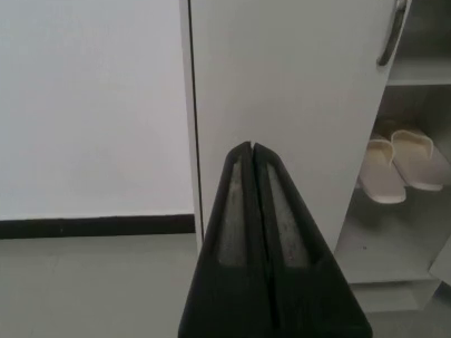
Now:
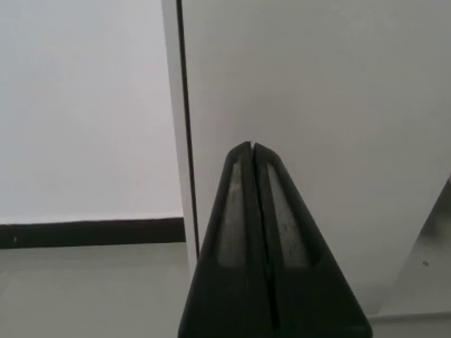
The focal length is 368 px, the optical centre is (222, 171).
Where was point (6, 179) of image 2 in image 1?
[60, 184]
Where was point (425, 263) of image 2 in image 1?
[364, 247]
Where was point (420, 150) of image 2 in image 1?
[335, 175]
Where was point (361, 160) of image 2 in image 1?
[301, 180]
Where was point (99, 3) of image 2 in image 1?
[138, 68]
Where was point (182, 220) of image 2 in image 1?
[190, 214]
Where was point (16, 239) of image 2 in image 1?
[63, 229]
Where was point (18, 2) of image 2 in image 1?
[83, 67]
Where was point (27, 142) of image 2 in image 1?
[79, 158]
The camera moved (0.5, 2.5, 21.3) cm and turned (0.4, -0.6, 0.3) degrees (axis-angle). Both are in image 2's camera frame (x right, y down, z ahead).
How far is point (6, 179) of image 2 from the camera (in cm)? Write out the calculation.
In image 1: (60, 184)
Lens distortion: small
Without the rotation = (60, 184) rotated by (-0.4, 0.6, -0.3) degrees = (65, 187)
Disparity in x = 65 - 6 = 59 px
Pixels from centre = 65 - 222 = -157 px
Depth = (focal length · move right - pixels from centre · move ahead) / disparity = (368 · 0.5 - (-157) · 21.3) / 59 = (184 - (-3344.1)) / 59 = 3528.1 / 59 = 59.8 cm
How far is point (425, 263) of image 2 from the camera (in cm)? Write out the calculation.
In image 1: (364, 247)
Lens distortion: small
Without the rotation = (364, 247) rotated by (-0.4, 0.6, -0.3) degrees = (369, 249)
Disparity in x = 369 - 425 = -56 px
Pixels from centre = 369 - 222 = 147 px
Depth = (focal length · move right - pixels from centre · move ahead) / disparity = (368 · 0.5 - 147 · 21.3) / (-56) = (184 - 3131.1) / (-56) = -2947.1 / (-56) = 52.6 cm
